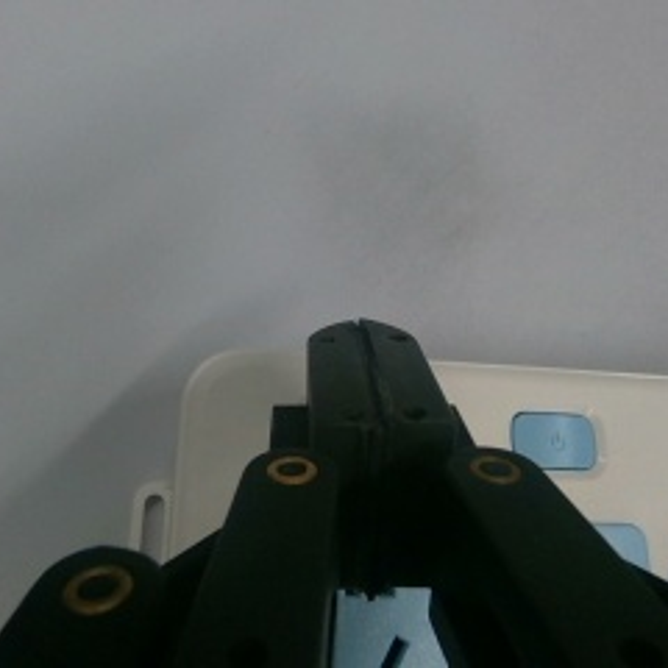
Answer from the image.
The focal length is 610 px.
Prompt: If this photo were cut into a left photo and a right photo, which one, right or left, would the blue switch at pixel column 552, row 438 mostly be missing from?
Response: Left.

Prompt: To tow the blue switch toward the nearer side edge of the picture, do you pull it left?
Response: No.

